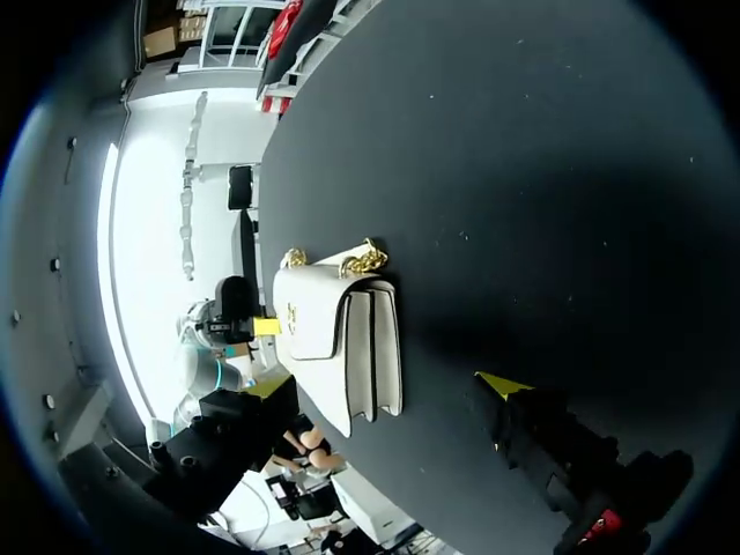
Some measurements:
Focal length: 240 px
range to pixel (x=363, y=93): 18.7 centimeters
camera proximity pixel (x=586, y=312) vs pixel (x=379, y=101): Pixel (x=586, y=312)
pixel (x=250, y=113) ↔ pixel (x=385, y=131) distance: 356.4 centimeters
